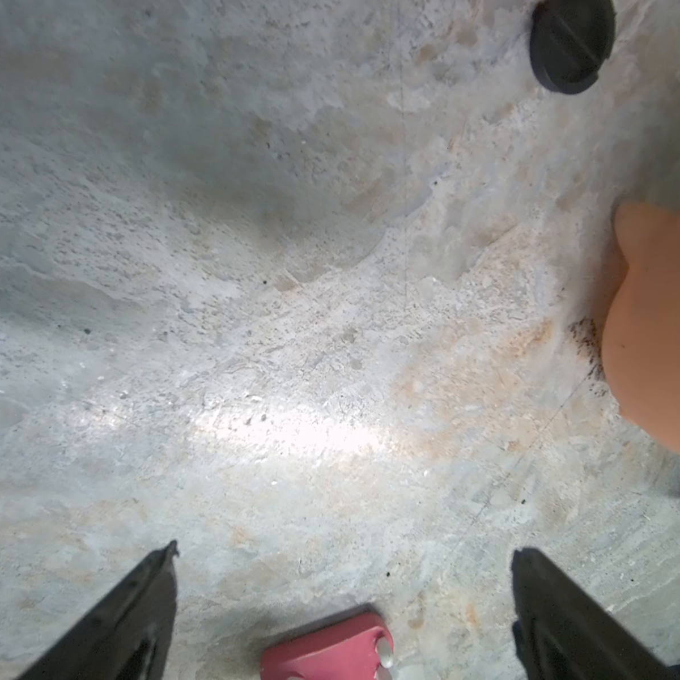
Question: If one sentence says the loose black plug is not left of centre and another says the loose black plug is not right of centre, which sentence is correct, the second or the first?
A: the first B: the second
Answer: A

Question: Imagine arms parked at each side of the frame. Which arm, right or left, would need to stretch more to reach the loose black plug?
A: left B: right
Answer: A

